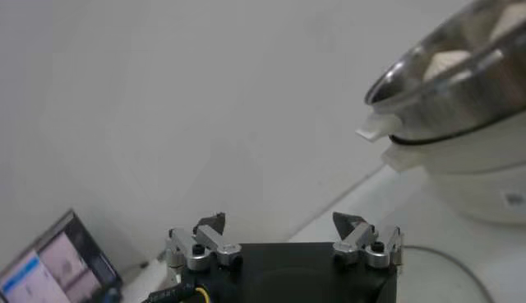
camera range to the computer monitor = 0.751 meters
